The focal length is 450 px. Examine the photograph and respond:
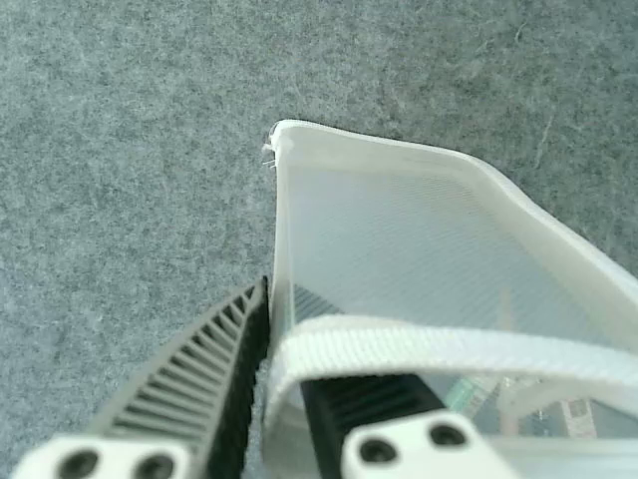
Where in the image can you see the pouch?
[400,230]

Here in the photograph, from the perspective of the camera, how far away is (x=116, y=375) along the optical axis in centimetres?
26.7

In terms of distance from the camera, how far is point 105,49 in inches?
10.46

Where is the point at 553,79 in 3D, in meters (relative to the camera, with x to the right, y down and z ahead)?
(0.149, -0.103, 0.287)

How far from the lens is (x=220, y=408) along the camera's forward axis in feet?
0.28

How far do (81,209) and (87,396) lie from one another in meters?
0.11

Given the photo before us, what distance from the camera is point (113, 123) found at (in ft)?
0.87

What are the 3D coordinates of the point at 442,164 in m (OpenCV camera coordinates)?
(0.077, -0.048, 0.280)

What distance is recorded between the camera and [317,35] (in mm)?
275

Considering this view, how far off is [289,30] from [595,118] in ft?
0.66

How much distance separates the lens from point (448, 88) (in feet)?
0.93

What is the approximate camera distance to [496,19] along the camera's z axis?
28.4 cm

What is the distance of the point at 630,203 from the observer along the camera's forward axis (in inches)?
11.44

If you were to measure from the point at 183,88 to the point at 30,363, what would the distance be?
7.29 inches

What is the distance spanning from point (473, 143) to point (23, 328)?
29.3 centimetres
